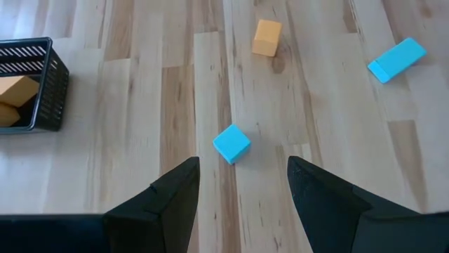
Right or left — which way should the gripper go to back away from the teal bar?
left

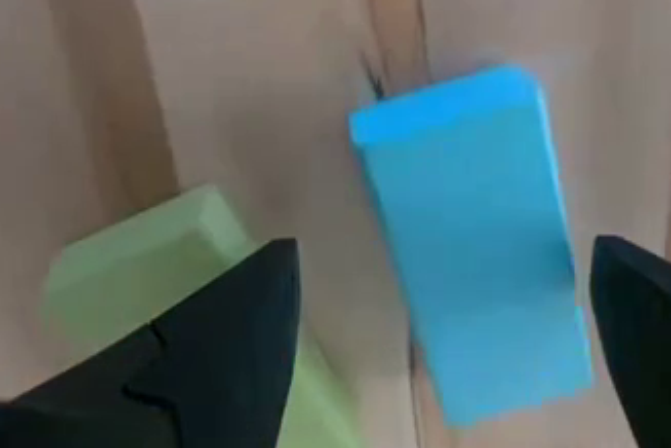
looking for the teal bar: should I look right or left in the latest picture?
right

